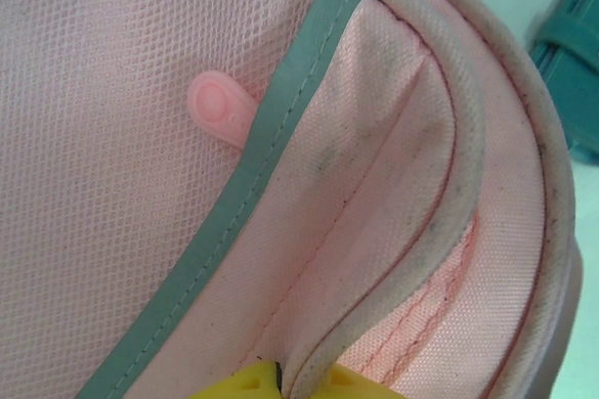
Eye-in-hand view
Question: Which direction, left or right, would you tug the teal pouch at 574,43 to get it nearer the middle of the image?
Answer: left

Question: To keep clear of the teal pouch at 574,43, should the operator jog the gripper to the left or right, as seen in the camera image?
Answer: left

